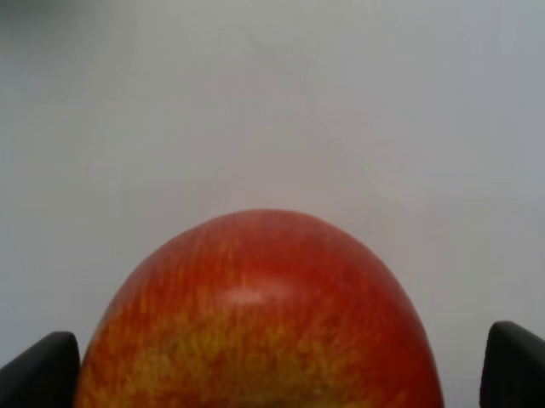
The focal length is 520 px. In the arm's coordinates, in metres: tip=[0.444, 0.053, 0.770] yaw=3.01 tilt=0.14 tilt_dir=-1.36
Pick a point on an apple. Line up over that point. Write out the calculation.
Apple: pixel (264, 309)
Going straight down, the gripper lands at: (284, 334)
Offset right in the image ≈ -0.004 m
Offset up in the image ≈ 0.017 m
Image right, in the arm's axes = (cos(yaw), sin(yaw)) = (cos(3.01), sin(3.01)) = (-0.991, 0.131)
Image up, in the arm's axes = (-sin(yaw), cos(yaw)) = (-0.131, -0.991)
Move = offset right × image right + offset up × image up = -0.004 × (-0.991, 0.131) + 0.017 × (-0.131, -0.991) = (0.002, -0.017) m
Goal = tip + move = (0.444, 0.053) + (0.002, -0.017) = (0.446, 0.036) m
Length of the move = √(0.002² + (-0.017)²) = 0.017 m
Lined up before the move (within 0.02 m)? 0.017 < 0.02, so yes
